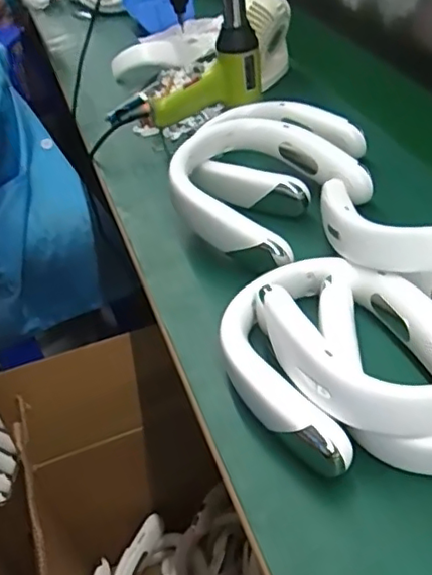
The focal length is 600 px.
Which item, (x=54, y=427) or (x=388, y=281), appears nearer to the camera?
(x=388, y=281)

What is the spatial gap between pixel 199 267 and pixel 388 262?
0.22 m

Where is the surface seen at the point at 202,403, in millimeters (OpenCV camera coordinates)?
(-11, 107, 552)

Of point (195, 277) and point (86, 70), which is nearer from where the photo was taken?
point (195, 277)

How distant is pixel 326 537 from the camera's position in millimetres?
431

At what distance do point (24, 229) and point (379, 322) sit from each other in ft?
2.37

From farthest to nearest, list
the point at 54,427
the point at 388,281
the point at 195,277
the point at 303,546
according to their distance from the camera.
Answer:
the point at 54,427
the point at 195,277
the point at 388,281
the point at 303,546

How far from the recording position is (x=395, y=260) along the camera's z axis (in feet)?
1.78

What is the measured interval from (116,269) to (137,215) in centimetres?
42.9

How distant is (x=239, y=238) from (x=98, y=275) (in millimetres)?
597

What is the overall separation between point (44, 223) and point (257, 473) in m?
0.74

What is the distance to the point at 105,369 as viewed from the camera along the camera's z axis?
0.93 m

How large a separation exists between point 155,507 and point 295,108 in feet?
2.53

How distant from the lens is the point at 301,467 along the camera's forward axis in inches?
18.77

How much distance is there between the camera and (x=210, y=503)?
1120mm

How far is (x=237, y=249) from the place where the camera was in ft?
2.10

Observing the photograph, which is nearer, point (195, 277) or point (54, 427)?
point (195, 277)

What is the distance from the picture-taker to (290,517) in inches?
17.61

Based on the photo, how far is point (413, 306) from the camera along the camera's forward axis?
0.52m

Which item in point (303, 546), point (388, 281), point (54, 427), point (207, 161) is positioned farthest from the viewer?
point (54, 427)

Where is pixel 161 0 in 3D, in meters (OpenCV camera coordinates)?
(-0.097, -0.523, 1.117)

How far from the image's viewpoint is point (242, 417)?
20.45 inches

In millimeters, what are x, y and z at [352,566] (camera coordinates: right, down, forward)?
(97, 197, 413)
